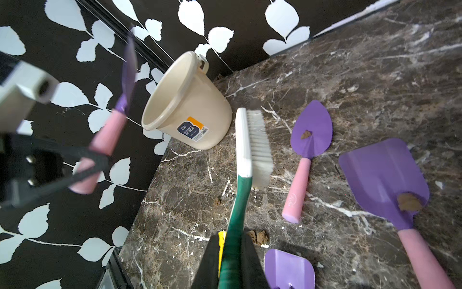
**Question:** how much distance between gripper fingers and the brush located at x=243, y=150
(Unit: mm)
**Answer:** About 62 mm straight-line.

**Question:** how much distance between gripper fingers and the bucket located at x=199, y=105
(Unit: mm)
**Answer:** About 328 mm straight-line.

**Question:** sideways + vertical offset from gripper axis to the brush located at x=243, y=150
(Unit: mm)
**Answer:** To line the gripper up with the brush located at x=243, y=150 in its own frame, it should move 11 mm to the right and 28 mm up.

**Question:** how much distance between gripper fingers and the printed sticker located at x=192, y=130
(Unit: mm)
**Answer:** About 335 mm straight-line.

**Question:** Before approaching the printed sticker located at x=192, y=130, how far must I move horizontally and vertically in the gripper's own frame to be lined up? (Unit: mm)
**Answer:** The gripper should go 95 mm to the left and 55 mm down.

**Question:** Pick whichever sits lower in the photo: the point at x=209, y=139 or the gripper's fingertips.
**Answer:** The gripper's fingertips are lower in the photo.

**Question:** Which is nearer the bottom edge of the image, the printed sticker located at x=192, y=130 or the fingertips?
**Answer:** The fingertips are closer to the bottom edge than the printed sticker located at x=192, y=130.

